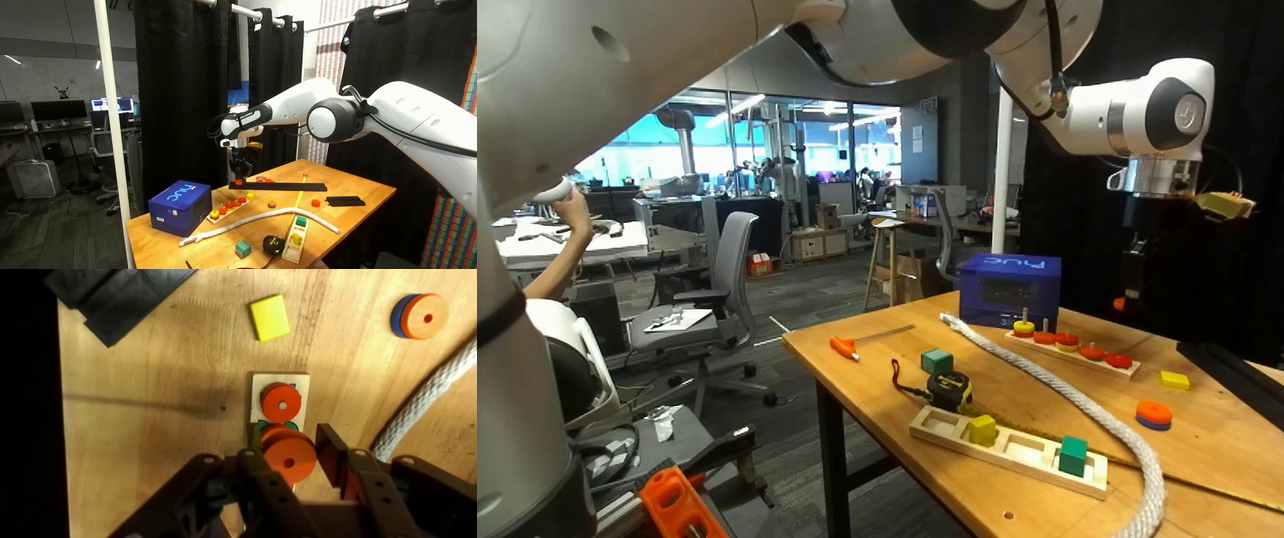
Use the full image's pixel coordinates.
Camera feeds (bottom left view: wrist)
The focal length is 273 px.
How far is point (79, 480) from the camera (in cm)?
28.9
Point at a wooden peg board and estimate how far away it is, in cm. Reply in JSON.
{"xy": [257, 381], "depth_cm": 24.6}
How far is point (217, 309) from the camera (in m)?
0.234
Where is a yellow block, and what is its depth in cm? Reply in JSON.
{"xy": [269, 317], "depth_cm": 22.9}
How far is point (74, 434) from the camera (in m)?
0.269
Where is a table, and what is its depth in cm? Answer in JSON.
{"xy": [148, 478], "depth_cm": 29.3}
